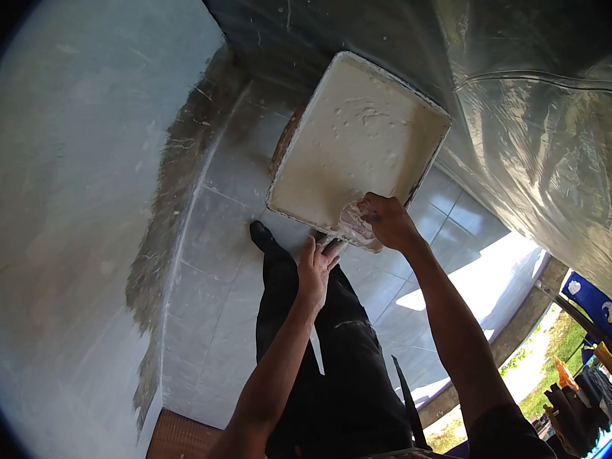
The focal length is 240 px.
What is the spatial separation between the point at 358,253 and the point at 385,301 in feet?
1.15

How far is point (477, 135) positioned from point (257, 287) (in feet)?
3.50

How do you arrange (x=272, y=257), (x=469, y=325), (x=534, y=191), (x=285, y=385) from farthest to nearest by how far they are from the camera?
(x=272, y=257), (x=534, y=191), (x=285, y=385), (x=469, y=325)

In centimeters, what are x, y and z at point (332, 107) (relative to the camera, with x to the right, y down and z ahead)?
(5.1, -24.4, 42.3)

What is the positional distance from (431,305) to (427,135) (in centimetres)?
37.0

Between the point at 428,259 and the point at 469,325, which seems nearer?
the point at 469,325

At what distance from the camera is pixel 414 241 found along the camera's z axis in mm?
340

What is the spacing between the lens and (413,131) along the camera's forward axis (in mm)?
448

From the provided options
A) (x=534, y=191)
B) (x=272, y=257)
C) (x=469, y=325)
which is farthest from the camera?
(x=272, y=257)

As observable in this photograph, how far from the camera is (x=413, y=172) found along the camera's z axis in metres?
0.47

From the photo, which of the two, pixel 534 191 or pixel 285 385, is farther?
pixel 534 191

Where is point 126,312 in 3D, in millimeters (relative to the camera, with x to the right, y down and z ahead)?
(-612, 273, 588)

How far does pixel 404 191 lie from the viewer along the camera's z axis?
1.560 ft

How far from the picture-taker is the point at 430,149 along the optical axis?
1.512ft

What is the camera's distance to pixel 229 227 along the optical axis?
1010mm

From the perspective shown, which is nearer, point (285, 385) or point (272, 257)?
point (285, 385)

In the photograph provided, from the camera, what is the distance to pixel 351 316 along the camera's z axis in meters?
0.72

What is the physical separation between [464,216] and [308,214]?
3.425ft

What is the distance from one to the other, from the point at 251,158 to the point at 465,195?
1.11 metres

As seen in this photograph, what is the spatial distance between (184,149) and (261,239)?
50.1 centimetres

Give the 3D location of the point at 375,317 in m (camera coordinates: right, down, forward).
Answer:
(0.388, 0.495, 1.215)

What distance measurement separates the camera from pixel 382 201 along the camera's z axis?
0.39 metres

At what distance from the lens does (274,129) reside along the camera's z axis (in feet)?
2.92
